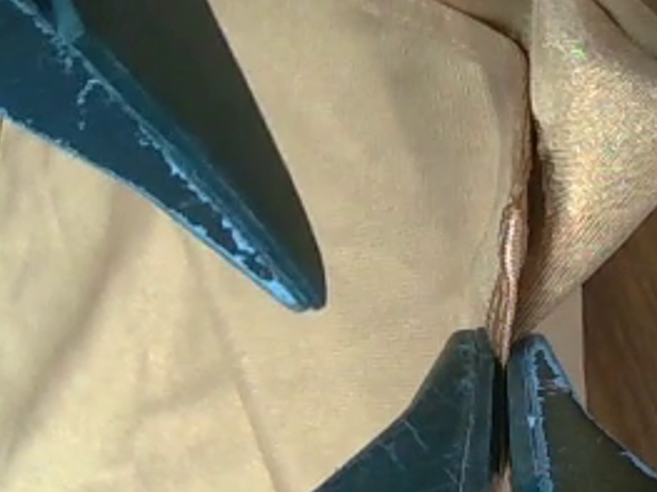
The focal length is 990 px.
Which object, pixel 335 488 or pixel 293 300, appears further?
pixel 293 300

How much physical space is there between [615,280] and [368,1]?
83mm

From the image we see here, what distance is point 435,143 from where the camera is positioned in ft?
0.715

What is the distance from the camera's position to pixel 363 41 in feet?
0.745

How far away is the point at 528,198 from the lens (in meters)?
0.141

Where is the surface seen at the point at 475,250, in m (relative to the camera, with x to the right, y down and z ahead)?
(0.032, 0.001, 0.212)

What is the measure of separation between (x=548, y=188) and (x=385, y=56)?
95 mm

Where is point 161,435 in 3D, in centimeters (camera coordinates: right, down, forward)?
(-4.3, 5.1, 27.6)

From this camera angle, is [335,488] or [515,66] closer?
[335,488]

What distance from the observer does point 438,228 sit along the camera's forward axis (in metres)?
0.219

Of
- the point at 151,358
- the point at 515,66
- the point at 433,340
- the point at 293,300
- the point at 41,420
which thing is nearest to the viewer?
the point at 293,300

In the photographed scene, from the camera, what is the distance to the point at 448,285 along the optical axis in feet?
0.716

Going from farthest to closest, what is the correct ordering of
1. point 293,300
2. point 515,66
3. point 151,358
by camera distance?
point 151,358 → point 515,66 → point 293,300

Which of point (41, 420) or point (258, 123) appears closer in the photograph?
point (258, 123)

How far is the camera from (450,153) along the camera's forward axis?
0.215m

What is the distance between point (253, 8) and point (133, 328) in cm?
9.3

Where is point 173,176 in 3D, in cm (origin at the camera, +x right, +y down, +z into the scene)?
(-1.7, -0.8, 11.3)

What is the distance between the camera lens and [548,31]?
141 mm

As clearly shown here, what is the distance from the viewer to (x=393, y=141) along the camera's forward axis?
0.742ft

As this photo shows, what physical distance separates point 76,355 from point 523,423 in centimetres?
21.1

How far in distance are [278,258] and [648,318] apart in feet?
0.314

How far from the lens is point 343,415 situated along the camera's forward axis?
238mm

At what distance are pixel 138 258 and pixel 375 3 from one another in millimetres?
99
